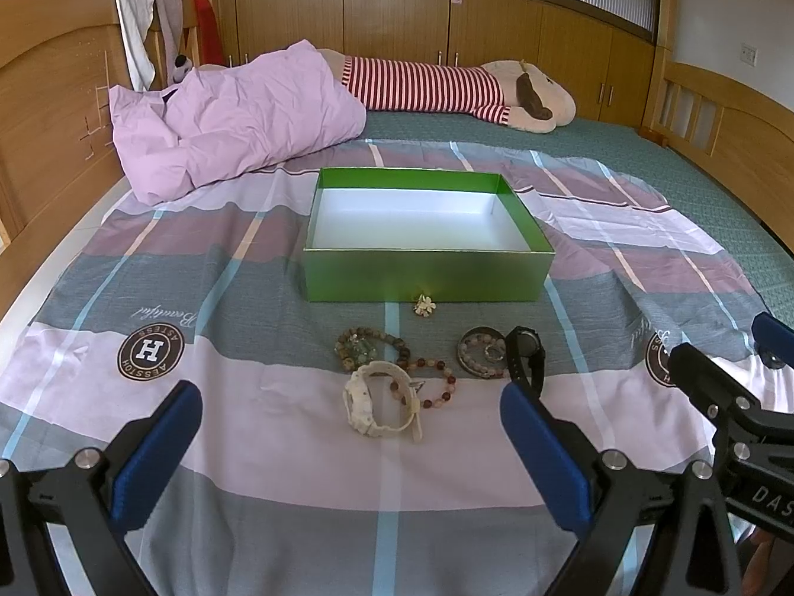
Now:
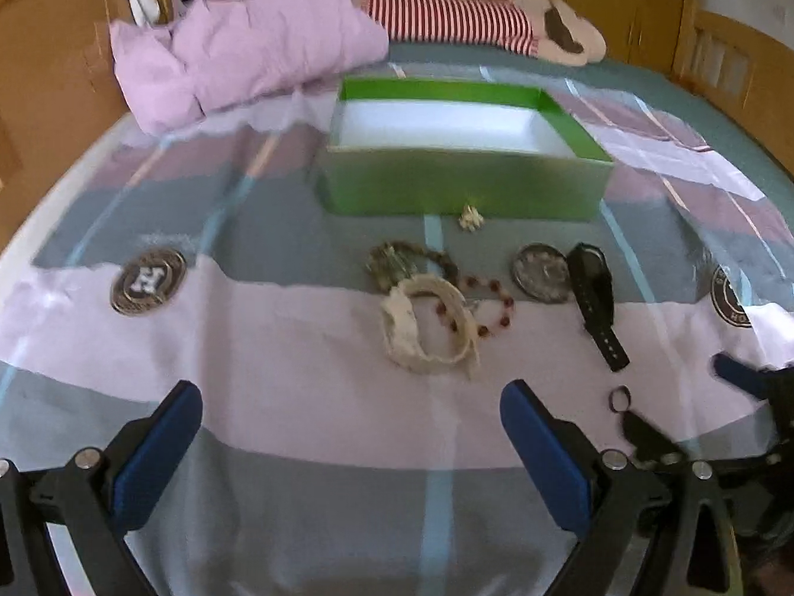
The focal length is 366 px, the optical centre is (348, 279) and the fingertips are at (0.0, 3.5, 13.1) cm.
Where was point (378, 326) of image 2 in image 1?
[343, 399]
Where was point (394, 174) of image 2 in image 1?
[360, 267]
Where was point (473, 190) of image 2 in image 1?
[428, 280]
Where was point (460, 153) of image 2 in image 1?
[417, 252]
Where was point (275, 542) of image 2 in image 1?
[262, 566]
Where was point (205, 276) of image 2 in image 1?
[201, 352]
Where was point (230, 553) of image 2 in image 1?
[228, 574]
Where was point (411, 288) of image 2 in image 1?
[369, 371]
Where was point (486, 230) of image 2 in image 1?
[438, 315]
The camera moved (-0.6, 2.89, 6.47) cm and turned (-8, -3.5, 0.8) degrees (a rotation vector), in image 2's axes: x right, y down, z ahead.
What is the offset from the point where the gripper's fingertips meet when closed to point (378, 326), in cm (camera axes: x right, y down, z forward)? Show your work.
Match in image 1: (343, 399)
Lens distortion: too large to triangulate
Depth by eye ≈ 25.4 cm
Right of the camera = (x − centre x) × depth ÷ focal length = (378 − 348) × 25.4 ÷ 366 = 2.1 cm
Down from the camera = (y − centre y) × depth ÷ focal length = (326 − 279) × 25.4 ÷ 366 = 3.3 cm
Offset = (right, down, depth) − fingertips = (2.1, 3.3, 25.4) − (0.0, 3.5, 13.1) = (2.1, -0.2, 12.3) cm
Between the fingers? no
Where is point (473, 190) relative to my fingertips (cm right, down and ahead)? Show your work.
Match in image 1: (428, 280)
Lens distortion: too large to triangulate
Depth by eye ≈ 30.7 cm
Right of the camera ≈ 11.1 cm
Down from the camera ≈ -8.0 cm
Offset = (right, down, depth) − fingertips = (11.1, -8.0, 30.7) − (0.0, 3.5, 13.1) = (11.1, -11.5, 17.6) cm
Between the fingers? no
